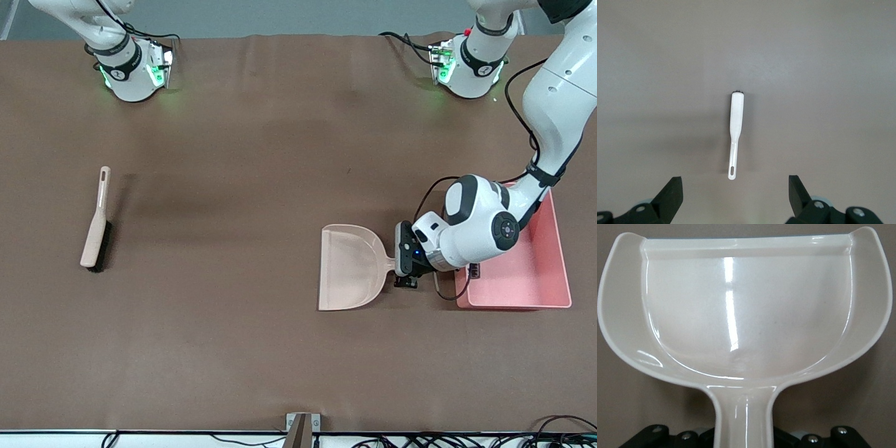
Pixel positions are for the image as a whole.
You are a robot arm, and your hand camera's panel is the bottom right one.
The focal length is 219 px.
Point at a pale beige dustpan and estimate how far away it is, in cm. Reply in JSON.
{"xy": [745, 308], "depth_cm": 19.6}
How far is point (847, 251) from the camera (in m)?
0.204
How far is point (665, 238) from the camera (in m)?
0.235
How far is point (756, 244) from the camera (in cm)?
21.1
